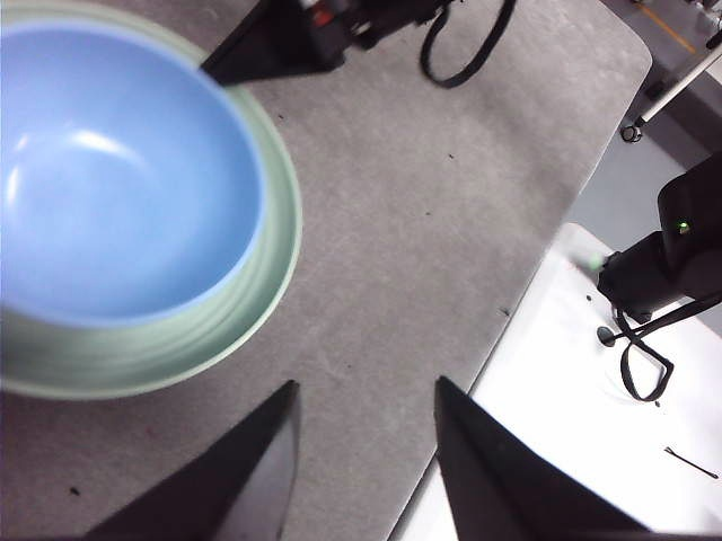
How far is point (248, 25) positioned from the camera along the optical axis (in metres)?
0.285

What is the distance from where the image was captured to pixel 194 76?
28.3cm

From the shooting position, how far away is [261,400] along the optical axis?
1.032 feet

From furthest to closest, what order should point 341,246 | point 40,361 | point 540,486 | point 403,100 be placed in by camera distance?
1. point 403,100
2. point 341,246
3. point 40,361
4. point 540,486

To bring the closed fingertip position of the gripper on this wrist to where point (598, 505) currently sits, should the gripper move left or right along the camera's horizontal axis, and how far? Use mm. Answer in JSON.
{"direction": "right", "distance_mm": 31}

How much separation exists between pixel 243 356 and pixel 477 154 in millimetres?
314

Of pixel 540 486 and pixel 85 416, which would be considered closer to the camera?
pixel 540 486

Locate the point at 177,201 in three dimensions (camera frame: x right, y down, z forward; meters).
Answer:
(-0.112, -0.041, 0.300)

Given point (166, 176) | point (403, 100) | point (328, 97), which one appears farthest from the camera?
point (403, 100)

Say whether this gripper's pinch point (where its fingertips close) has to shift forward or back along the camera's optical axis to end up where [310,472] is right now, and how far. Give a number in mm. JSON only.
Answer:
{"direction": "forward", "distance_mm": 185}

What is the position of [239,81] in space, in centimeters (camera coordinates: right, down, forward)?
(-7.5, -11.0, 29.9)

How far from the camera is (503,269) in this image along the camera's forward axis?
44.9 centimetres

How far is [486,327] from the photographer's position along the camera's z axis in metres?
0.412

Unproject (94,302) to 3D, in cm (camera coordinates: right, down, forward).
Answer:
(-14.9, 1.7, 27.8)

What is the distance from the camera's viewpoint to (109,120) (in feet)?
0.924

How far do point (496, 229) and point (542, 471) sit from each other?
0.407 m

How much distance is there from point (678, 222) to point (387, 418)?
0.271 m

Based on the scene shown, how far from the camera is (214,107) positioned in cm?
29.1

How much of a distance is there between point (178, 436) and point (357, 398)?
112 millimetres

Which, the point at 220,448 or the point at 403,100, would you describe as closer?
the point at 220,448

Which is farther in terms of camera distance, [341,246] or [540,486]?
[341,246]

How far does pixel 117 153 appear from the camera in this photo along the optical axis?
0.950 feet

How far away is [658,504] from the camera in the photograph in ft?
1.311

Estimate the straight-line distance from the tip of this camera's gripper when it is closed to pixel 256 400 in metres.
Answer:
0.209

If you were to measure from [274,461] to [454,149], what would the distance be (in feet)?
1.447

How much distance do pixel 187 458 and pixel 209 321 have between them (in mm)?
76

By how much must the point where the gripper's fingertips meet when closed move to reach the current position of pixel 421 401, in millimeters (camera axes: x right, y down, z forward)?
(35, 62, 236)
